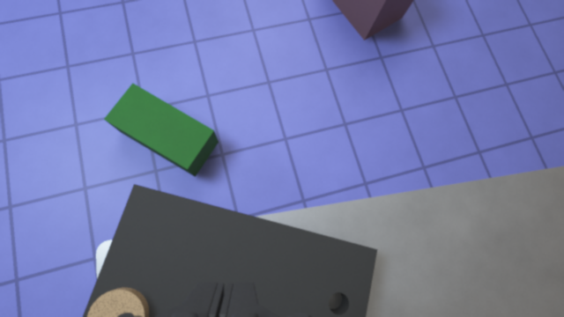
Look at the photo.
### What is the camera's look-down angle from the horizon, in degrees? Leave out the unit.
75

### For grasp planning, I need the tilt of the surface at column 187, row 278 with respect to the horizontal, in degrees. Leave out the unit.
0

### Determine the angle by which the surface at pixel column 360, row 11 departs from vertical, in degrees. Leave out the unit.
0

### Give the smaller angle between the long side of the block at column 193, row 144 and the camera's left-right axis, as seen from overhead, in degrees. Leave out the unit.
30

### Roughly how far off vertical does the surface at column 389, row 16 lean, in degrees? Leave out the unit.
0

